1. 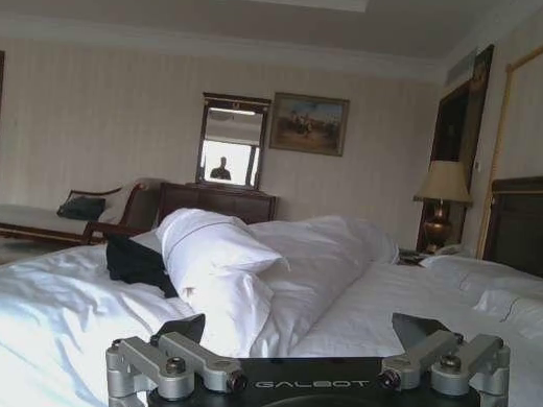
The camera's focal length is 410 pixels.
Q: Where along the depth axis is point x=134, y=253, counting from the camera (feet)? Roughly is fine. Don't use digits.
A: Four feet.
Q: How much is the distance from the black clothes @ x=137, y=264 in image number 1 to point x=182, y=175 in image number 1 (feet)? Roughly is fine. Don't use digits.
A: Eleven feet.
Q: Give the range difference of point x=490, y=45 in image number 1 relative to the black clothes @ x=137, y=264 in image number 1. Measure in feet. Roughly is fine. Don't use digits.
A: Six feet.
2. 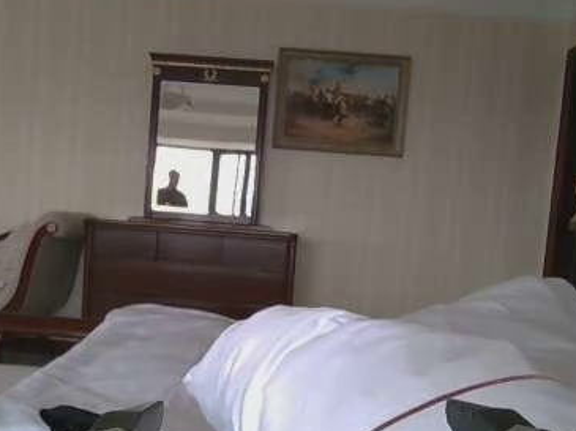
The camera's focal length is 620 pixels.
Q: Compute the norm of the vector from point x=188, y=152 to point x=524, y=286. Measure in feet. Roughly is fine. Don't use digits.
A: Nine feet.
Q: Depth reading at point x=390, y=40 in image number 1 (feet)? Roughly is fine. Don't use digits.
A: Thirteen feet.
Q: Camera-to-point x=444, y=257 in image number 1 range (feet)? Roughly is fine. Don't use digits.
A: Eight feet.
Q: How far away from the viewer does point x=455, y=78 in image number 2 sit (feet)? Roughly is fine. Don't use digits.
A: Thirteen feet.
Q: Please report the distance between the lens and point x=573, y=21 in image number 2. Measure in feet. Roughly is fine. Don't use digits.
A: Thirteen feet.
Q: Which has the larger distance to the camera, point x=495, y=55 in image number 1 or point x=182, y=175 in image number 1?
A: Point x=182, y=175 in image number 1.
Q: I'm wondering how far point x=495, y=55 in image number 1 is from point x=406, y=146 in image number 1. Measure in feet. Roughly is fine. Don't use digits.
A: Five feet.
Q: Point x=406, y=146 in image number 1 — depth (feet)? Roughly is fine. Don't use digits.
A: Fourteen feet.
